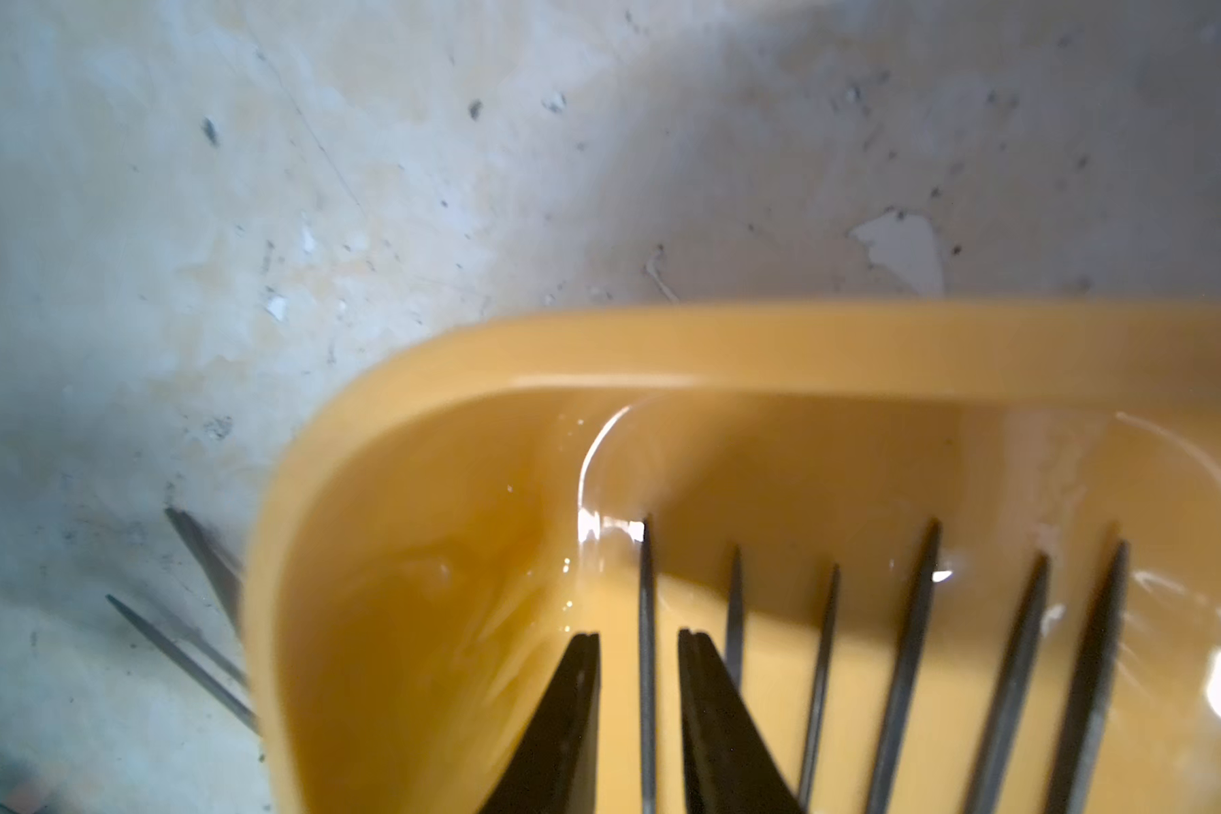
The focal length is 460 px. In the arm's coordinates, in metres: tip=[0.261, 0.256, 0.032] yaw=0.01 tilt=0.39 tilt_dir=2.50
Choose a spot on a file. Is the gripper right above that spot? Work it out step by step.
File: pixel (646, 580)
Where the gripper would land: (626, 659)
Gap right in the image ≈ -0.001 m
Gap up in the image ≈ 0.005 m
Image right, in the arm's axes = (cos(yaw), sin(yaw)) = (cos(0.01), sin(0.01)) = (1.000, 0.010)
Image up, in the arm's axes = (-sin(yaw), cos(yaw)) = (-0.010, 1.000)
Move = gap right × image right + gap up × image up = -0.001 × (1.000, 0.010) + 0.005 × (-0.010, 1.000) = (-0.001, 0.005) m
New position = tip + move = (0.261, 0.256) + (-0.001, 0.005) = (0.260, 0.261) m
Length of the move = √((-0.001)² + 0.005²) = 0.005 m
Lined up (within 0.02 m)? 0.005 < 0.02, so yes
